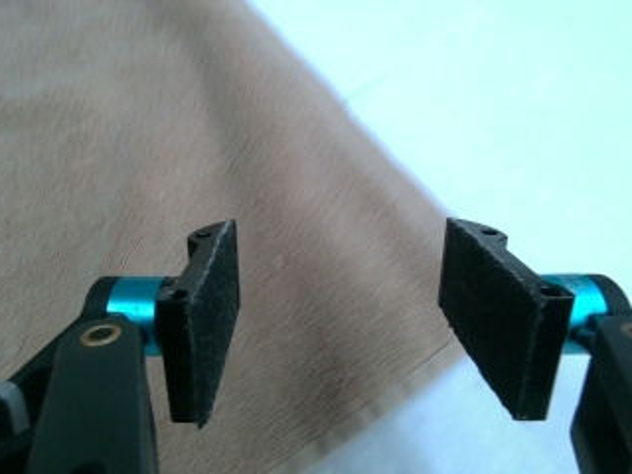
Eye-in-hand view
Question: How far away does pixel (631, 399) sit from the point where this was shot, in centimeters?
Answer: 5.7

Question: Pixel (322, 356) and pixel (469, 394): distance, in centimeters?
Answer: 5.0

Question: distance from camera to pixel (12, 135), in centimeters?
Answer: 20.1

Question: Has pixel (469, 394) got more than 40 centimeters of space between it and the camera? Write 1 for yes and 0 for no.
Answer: 0

